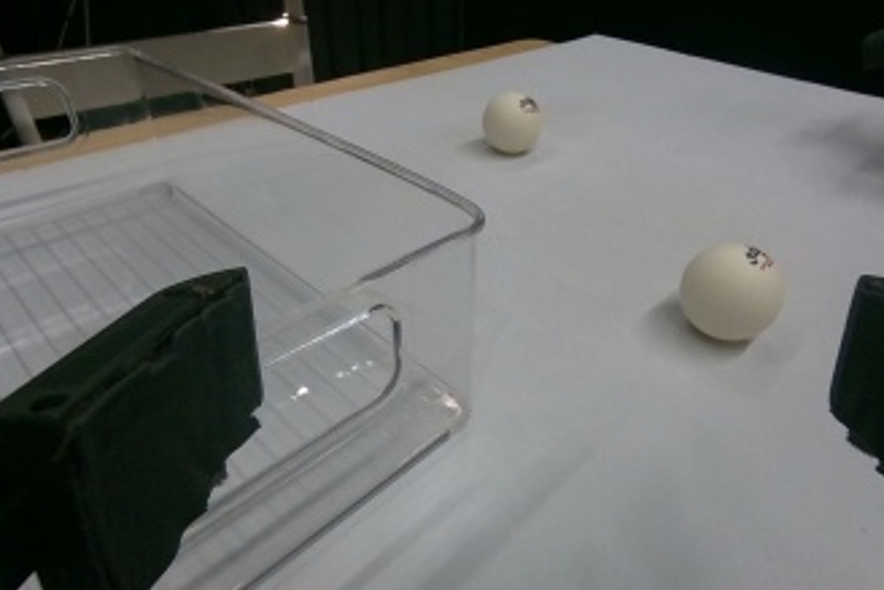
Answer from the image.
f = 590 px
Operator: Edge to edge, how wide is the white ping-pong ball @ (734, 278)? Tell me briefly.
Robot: The white ping-pong ball @ (734, 278) has a width of 3.8 cm.
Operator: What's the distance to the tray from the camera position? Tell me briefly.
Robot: The tray sits 33.1 cm from the camera.
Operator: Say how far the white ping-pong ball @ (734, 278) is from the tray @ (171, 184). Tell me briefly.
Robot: The straight-line distance between the white ping-pong ball @ (734, 278) and the tray @ (171, 184) is 29.9 cm.
